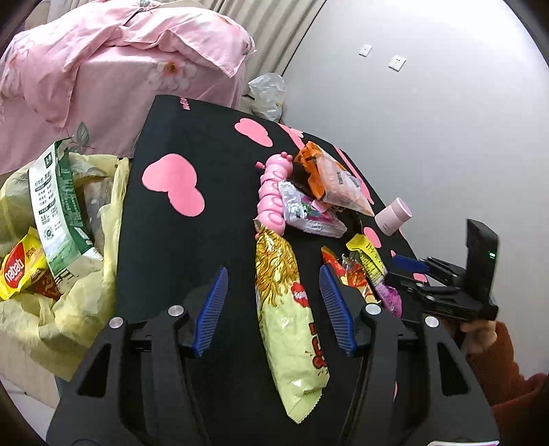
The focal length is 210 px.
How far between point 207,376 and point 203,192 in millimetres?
171

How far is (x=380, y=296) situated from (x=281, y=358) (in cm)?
18.5

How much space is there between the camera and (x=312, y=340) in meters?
0.132

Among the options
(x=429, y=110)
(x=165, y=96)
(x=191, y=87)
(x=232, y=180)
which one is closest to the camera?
(x=232, y=180)

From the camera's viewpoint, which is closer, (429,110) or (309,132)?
(429,110)

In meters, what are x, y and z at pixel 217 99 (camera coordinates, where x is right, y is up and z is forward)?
(-0.119, 0.262, 0.398)

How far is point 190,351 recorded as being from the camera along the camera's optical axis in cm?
6.1

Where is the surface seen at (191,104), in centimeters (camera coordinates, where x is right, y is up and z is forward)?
(-14.6, 20.9, 32.2)

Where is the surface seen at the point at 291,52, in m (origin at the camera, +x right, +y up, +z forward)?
(0.208, 1.729, 1.673)

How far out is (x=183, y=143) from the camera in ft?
0.790

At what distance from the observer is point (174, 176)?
0.646 feet

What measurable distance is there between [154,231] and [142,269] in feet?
0.117

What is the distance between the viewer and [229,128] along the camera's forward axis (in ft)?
1.070

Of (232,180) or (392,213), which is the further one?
(392,213)

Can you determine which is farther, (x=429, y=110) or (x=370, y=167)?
(x=370, y=167)

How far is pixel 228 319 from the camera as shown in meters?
0.143

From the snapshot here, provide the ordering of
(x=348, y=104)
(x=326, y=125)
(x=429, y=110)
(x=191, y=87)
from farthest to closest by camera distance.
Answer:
(x=326, y=125) > (x=348, y=104) > (x=429, y=110) > (x=191, y=87)

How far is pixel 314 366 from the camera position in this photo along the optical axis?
0.388 ft

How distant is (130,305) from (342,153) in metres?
0.592

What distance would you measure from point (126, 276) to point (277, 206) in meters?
0.156

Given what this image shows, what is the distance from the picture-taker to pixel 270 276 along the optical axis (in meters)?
0.153

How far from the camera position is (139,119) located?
364 mm

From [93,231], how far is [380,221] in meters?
0.456
